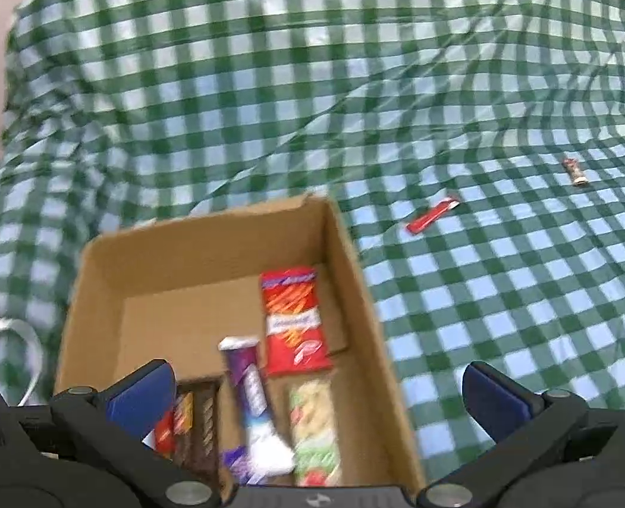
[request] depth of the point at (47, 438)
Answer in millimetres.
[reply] about 82 mm
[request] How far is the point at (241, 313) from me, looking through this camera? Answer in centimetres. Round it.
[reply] about 50 cm
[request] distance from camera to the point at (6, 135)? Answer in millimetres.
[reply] about 693 mm
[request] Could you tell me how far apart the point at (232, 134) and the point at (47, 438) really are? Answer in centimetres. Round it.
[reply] about 66 cm
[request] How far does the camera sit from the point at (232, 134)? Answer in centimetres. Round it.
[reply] about 70 cm
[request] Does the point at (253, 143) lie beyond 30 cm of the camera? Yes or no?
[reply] yes
